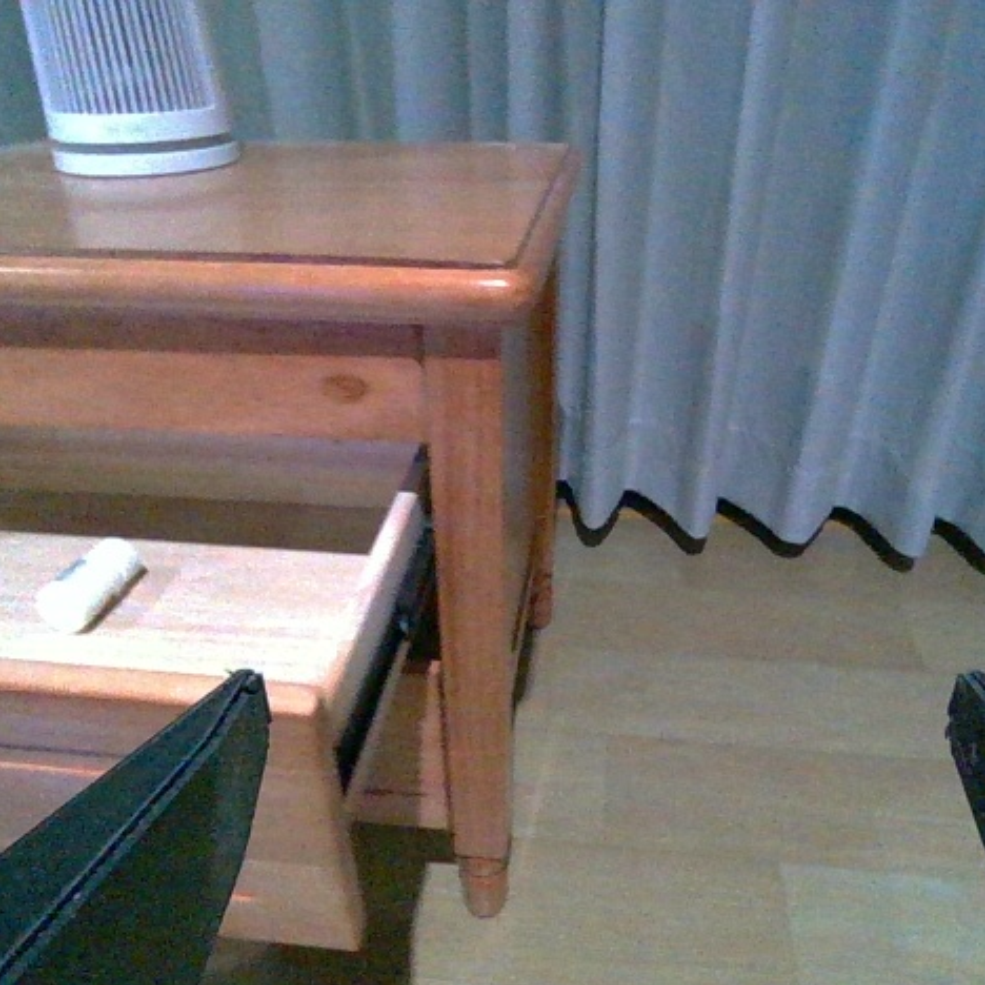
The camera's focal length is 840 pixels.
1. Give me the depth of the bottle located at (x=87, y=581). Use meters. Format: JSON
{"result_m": 0.44}
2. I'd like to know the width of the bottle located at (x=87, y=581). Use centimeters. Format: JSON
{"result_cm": 3}
